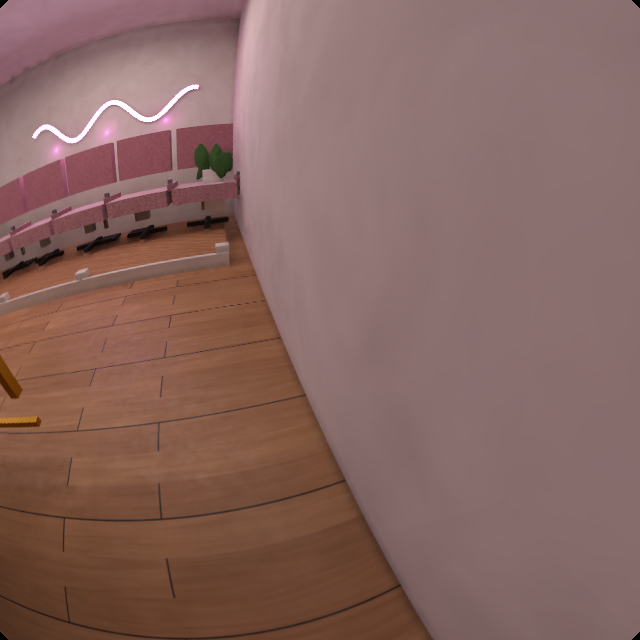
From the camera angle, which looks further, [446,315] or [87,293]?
[87,293]

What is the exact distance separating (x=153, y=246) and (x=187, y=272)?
73.0 cm

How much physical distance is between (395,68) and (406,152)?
15.4 centimetres

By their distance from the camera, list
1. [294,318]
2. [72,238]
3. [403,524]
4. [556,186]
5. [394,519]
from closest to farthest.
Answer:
1. [556,186]
2. [403,524]
3. [394,519]
4. [294,318]
5. [72,238]

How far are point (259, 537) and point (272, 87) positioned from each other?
5.815 feet

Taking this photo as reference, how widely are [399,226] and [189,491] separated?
3.201 feet

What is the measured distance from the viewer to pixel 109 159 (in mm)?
2126

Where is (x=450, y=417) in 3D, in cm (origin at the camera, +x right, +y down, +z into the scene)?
(18.4, 13.7, 33.2)

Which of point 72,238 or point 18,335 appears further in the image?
point 72,238

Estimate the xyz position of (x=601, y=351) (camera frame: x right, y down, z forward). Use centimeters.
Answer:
(23.3, 2.6, 13.4)

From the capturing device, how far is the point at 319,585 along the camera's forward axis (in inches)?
19.64

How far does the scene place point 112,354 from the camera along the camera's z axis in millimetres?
1208

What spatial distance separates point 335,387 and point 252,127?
70.91 inches

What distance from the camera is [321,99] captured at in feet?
1.70

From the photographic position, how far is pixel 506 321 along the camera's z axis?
0.23 metres

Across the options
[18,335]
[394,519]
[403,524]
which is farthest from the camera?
[18,335]

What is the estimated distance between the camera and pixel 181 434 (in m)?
0.90

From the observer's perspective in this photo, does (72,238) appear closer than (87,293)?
No

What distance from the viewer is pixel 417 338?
38.6 centimetres

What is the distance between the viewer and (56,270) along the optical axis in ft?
6.32

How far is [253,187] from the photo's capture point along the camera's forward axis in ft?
5.60

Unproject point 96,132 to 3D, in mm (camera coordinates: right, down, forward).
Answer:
(-3341, -2803, 2308)

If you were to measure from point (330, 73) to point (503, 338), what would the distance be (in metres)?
0.66
